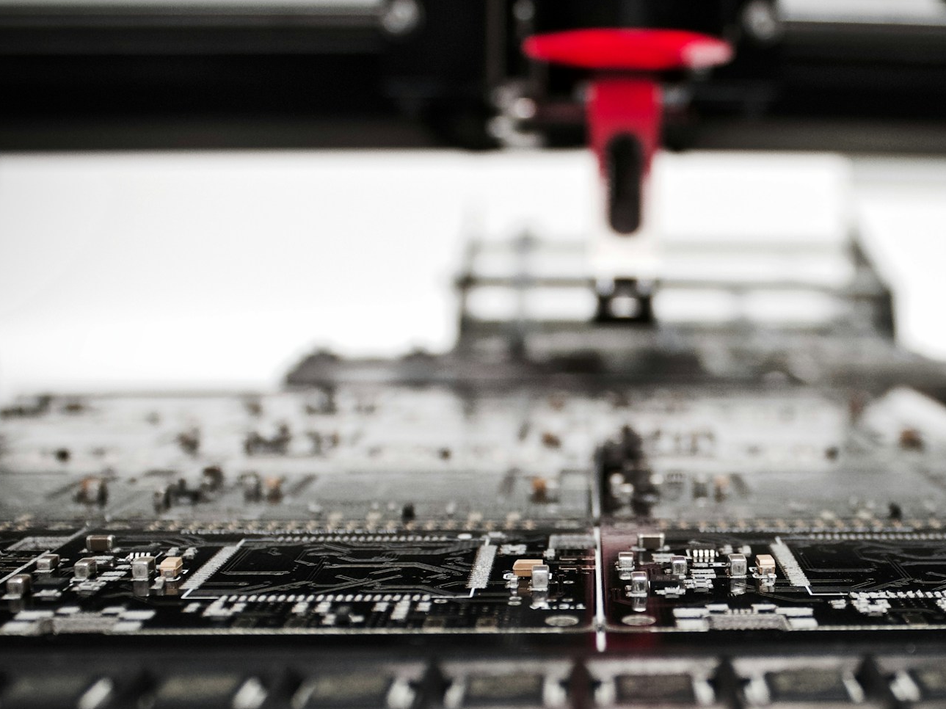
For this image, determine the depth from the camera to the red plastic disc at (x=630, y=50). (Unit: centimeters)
Estimated at 19.8 centimeters.
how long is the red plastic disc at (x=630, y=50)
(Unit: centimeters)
Somewhere around 3.0 centimeters.
